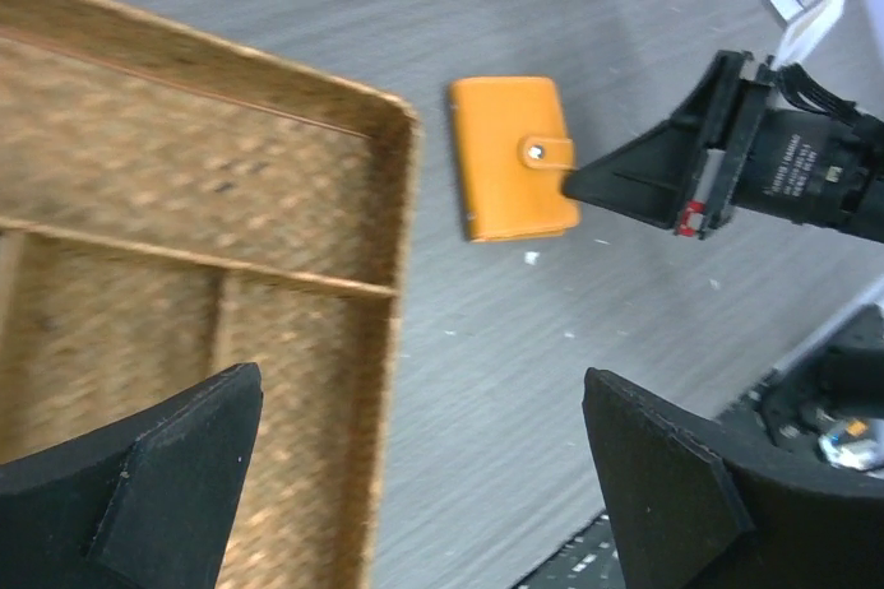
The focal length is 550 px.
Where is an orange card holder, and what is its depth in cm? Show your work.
Position in the image: (514, 145)
Edges: (506, 76), (524, 237)
Apparent span = sqrt((524 - 506)**2 + (237 - 76)**2) = 162 px
Actual span ~ 10.9 cm
Distance from the camera = focal length * actual span / apparent span = 550 * 10.9 / 162 = 37.0 cm
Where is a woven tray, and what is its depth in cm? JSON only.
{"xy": [184, 172], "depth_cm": 29.8}
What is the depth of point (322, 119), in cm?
32.6
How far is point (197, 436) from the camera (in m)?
0.108
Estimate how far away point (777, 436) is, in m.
0.471
